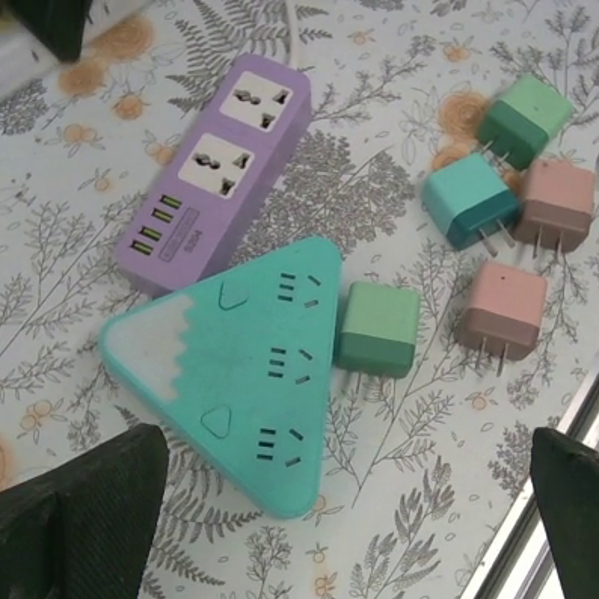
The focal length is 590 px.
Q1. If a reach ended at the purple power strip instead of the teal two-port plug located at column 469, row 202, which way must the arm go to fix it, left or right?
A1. right

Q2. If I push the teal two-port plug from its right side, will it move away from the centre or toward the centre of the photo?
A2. toward the centre

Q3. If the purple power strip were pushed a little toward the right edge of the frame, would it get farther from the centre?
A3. no

